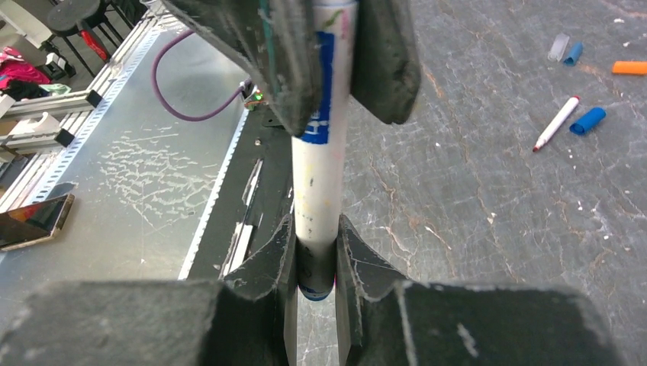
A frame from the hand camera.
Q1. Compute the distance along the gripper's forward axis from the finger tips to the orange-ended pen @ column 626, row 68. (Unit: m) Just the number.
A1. 0.249

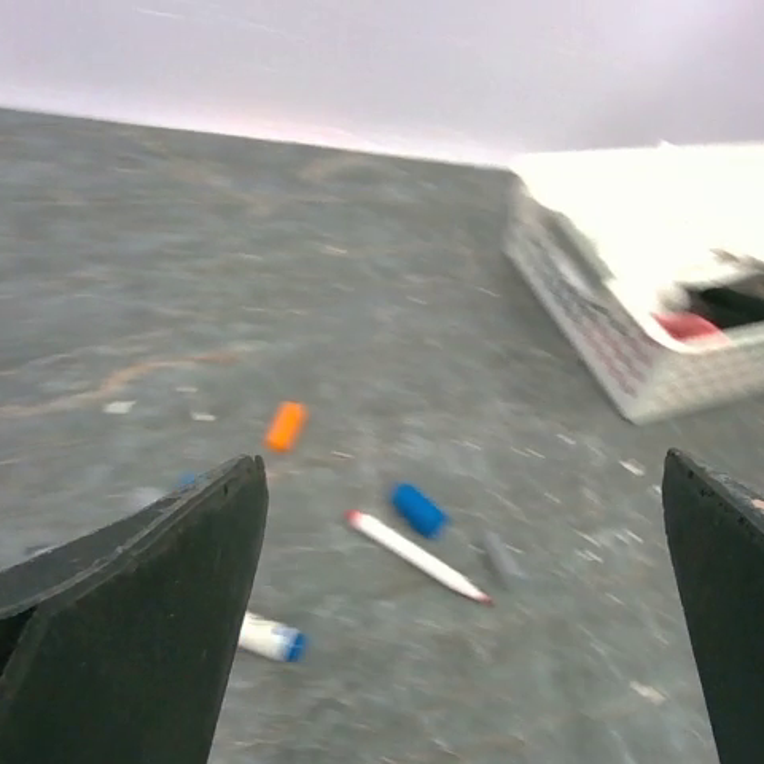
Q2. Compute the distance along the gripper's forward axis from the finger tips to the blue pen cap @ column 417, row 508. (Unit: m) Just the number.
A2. 0.106

